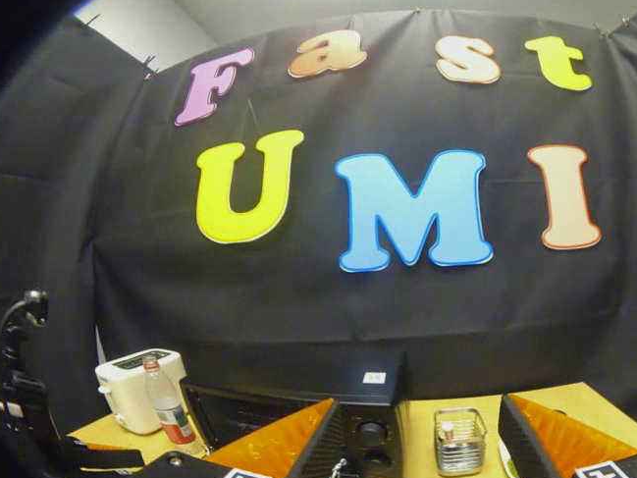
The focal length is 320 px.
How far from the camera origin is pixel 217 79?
0.921m

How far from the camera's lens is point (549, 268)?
55.7 cm

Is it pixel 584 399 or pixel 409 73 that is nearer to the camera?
pixel 584 399

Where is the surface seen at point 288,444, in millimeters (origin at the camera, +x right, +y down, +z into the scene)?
(-18, 86, 97)

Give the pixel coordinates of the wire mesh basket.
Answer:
(458, 442)

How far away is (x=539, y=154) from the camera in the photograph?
599mm

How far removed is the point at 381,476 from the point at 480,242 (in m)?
0.556

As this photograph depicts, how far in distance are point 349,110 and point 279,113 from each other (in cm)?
20.0

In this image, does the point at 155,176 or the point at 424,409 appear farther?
the point at 155,176

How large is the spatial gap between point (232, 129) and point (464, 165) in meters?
0.648

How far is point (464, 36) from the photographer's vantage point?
2.353 feet

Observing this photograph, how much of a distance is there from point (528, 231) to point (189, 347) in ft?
3.093

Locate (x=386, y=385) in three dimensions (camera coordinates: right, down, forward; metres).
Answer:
(0.078, 0.215, 0.361)

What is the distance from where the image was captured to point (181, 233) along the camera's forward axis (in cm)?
83.9

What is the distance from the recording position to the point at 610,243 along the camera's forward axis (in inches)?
20.02

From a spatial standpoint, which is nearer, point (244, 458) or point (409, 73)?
point (244, 458)

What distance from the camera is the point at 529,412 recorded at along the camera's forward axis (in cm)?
9.1

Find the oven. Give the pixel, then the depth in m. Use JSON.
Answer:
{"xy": [375, 433], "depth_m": 0.299}

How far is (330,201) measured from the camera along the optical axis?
2.409 ft
